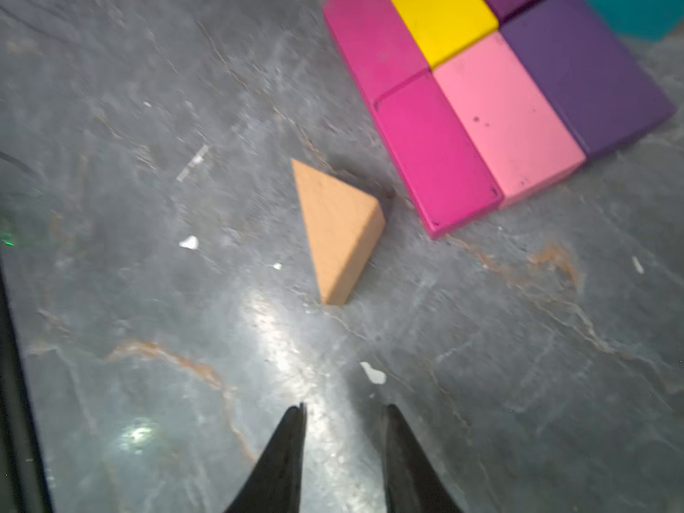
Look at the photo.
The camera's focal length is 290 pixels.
Input: Compare the spot at 652,380 with the spot at 214,240: which one is closer to the camera?
Output: The spot at 652,380
Input: Camera distance of the spot at 525,414? Answer in inches. No need to be exact. Say it as you would aloud.
Output: Four inches
Input: Estimate how far from the lens the spot at 385,333 is. Answer in inches. No need to be exact. Say it as you would aloud.
Output: Five inches
Input: I'd like the distance from the camera to the spot at 404,81. Answer in inches. No need to be exact. Say it as you would aloud.
Output: Five inches
Input: Find the real distance, not the image one, between the spot at 525,414 and the spot at 263,275. Answer in inches. No need to be exact. Say it as you would aloud.
Output: Five inches
Input: Under 14 inches from the camera, the spot at 117,462? Answer yes or no.
Output: Yes
Input: Tell me the distance between the spot at 652,380 and the spot at 117,462. Answer in inches. No need to be exact. Say it as you would aloud.
Output: Nine inches
Input: From where this photo was taken, how far away is the spot at 263,275? Answer in inches. No need to be exact. Say it as you would aloud.
Output: Six inches
